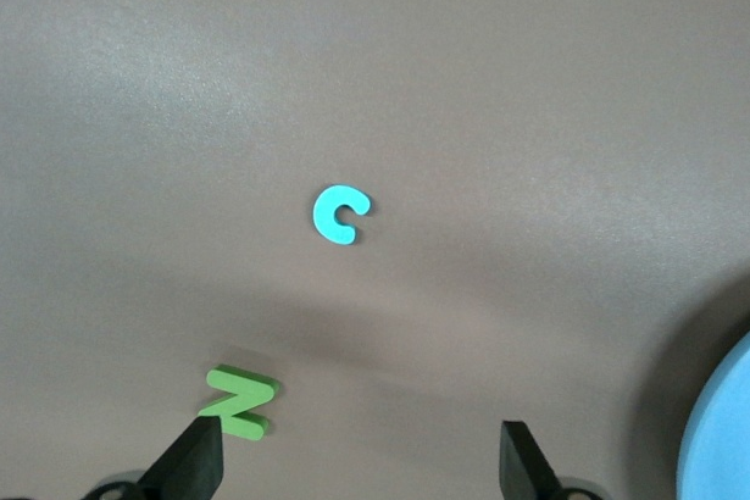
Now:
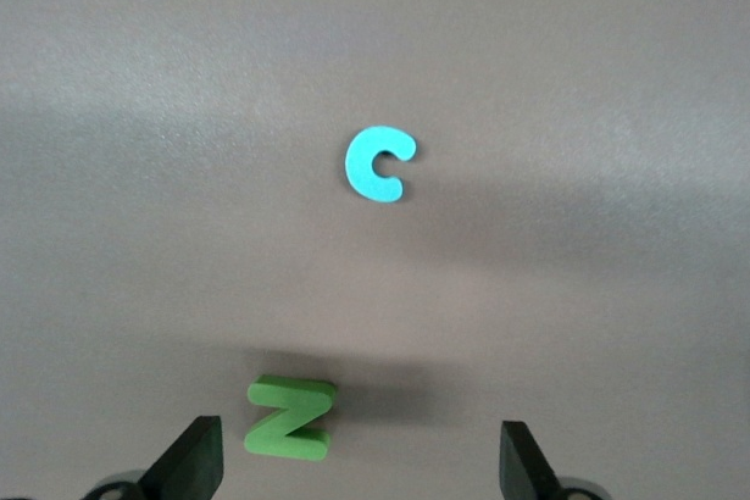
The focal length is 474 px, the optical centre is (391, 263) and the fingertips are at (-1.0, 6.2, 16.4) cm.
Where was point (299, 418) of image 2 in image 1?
[245, 403]
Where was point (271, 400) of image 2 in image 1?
[225, 385]
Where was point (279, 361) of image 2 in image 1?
[237, 354]
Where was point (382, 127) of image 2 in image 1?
[345, 186]
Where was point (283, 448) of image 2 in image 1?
[229, 426]
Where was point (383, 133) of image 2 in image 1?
[346, 191]
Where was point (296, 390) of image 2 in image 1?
[247, 380]
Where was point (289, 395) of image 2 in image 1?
[240, 383]
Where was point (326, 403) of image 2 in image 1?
[269, 393]
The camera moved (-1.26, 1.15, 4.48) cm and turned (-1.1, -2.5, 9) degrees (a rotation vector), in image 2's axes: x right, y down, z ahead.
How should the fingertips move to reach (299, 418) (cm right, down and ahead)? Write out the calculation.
Same point in image 1: (245, 403)
Lens distortion: small
Corrected for the turn = (245, 403) rotated by (1.1, 2.5, -9) degrees = (291, 411)
Shift in x = 291 - 299 = -8 px, too small to triangulate
Estimated depth ≈ 17.8 cm
Right of the camera = (x - centre x) · depth / focal length = (299 - 391) · 17.8 / 474 = -3.5 cm
Down from the camera = (y - centre y) · depth / focal length = (418 - 263) · 17.8 / 474 = 5.8 cm
Offset = (right, down, depth) - fingertips = (-3.5, 5.8, 17.8) - (-1.0, 6.2, 16.4) = (-2.5, -0.4, 1.4) cm
Between the fingers? maybe
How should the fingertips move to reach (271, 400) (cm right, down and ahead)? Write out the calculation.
Same point in image 1: (225, 385)
Lens distortion: small
Corrected for the turn = (225, 385) rotated by (1.1, 2.5, -9) degrees = (268, 396)
Shift in y = 396 - 400 = -4 px, too small to triangulate
Estimated depth ≈ 17.6 cm
Right of the camera = (x - centre x) · depth / focal length = (271 - 391) · 17.6 / 474 = -4.5 cm
Down from the camera = (y - centre y) · depth / focal length = (400 - 263) · 17.6 / 474 = 5.1 cm
Offset = (right, down, depth) - fingertips = (-4.5, 5.1, 17.6) - (-1.0, 6.2, 16.4) = (-3.5, -1.1, 1.2) cm
Between the fingers? maybe
